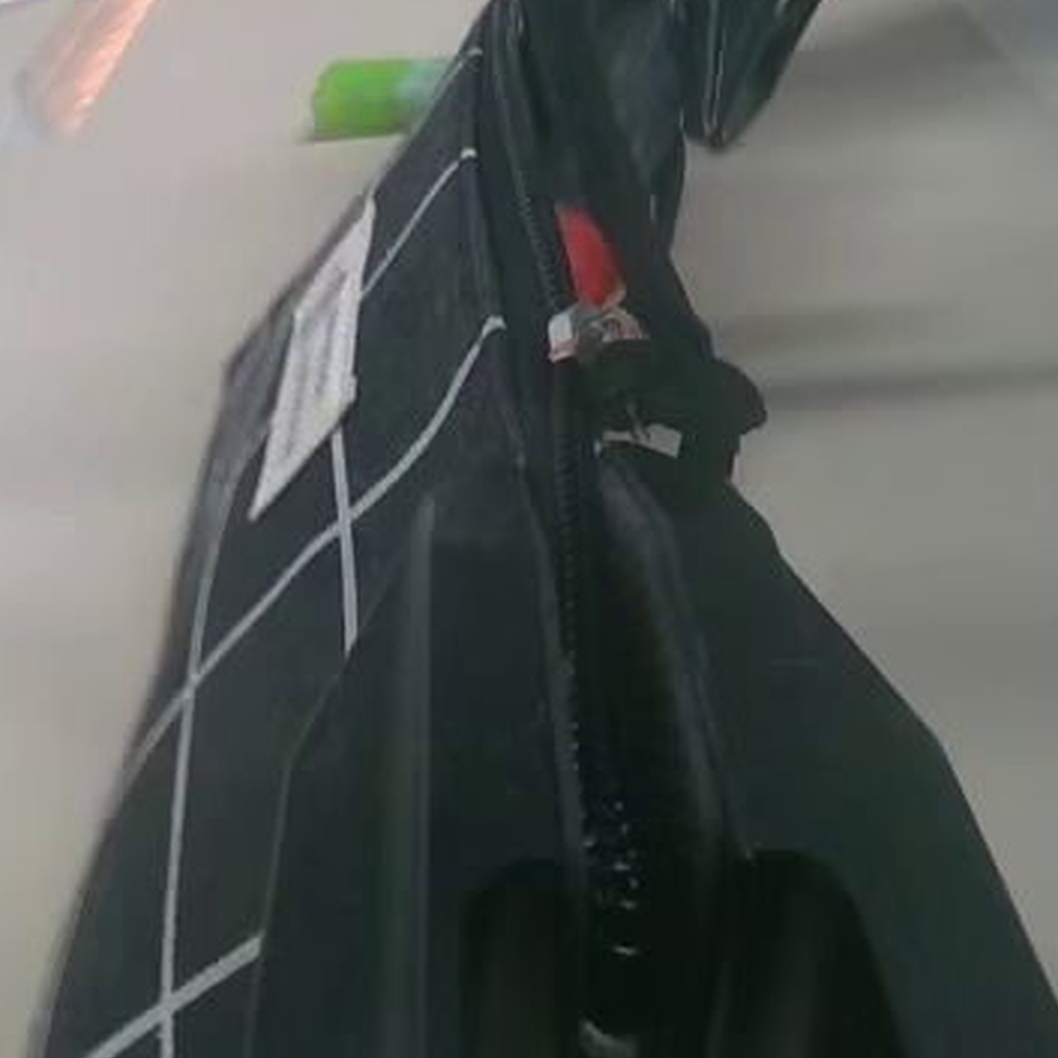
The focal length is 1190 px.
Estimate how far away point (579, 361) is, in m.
0.099
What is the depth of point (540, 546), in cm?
7.6
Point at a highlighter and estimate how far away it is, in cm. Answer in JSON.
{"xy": [388, 91], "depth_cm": 36.5}
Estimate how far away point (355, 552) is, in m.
0.126
